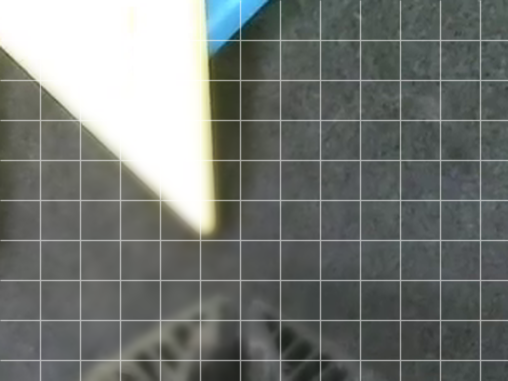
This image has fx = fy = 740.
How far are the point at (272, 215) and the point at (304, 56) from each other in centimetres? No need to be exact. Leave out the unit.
3
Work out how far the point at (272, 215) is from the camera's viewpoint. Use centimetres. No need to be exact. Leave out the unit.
14
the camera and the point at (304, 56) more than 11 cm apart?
Yep
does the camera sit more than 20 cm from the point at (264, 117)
Nope
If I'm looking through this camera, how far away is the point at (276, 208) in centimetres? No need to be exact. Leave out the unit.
14
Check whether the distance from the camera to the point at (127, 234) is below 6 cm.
Nope
